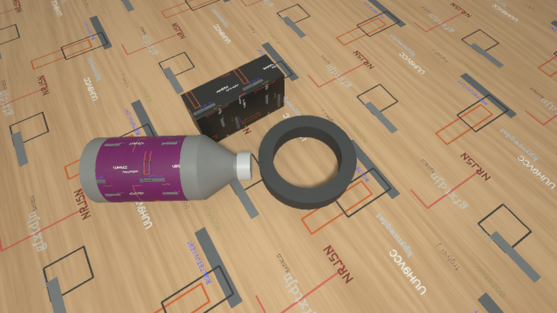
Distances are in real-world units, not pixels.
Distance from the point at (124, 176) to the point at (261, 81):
16.8 centimetres
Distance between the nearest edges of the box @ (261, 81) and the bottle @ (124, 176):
0.9 centimetres
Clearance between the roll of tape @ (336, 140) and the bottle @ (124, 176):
0.7 centimetres
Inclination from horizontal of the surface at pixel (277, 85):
90 degrees
